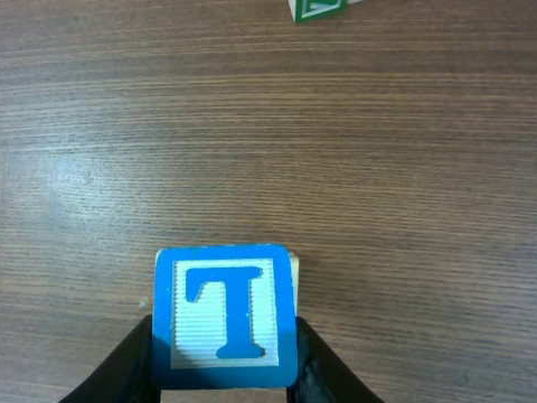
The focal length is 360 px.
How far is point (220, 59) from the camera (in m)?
0.228
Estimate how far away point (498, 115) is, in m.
0.199
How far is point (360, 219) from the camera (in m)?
0.205
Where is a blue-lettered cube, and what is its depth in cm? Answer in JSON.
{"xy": [224, 346], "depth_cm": 7.9}
